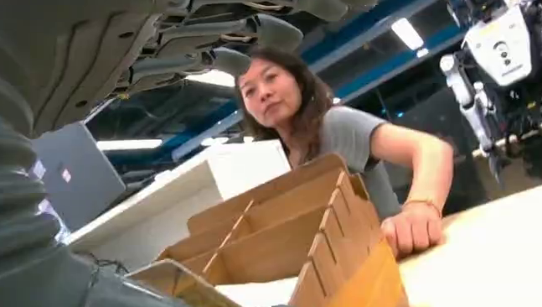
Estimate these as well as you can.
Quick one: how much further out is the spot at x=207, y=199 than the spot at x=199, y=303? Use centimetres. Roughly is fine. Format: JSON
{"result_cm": 36}
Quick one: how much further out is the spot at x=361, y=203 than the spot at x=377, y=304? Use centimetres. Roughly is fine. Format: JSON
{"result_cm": 4}
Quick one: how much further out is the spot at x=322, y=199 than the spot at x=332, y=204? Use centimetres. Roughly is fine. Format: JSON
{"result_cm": 5}
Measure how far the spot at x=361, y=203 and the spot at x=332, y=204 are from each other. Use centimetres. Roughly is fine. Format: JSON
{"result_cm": 5}
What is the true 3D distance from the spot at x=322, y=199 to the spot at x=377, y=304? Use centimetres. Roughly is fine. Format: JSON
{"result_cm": 8}
